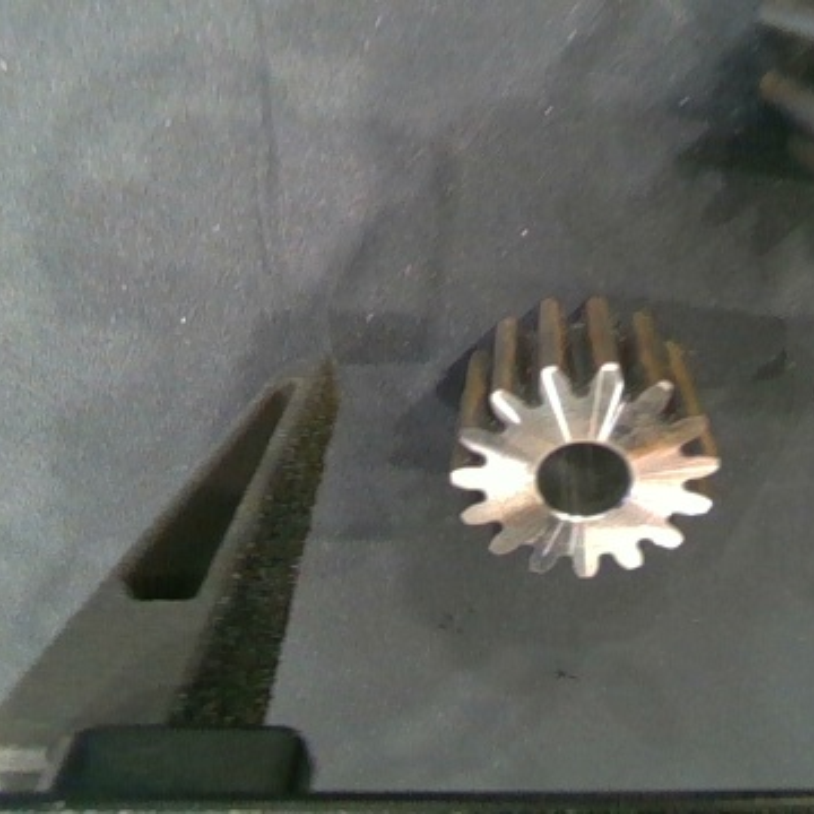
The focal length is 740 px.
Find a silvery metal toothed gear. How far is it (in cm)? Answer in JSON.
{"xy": [586, 444], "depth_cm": 11.1}
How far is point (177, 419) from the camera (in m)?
0.141
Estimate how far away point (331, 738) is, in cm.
19.3
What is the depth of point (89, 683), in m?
0.067
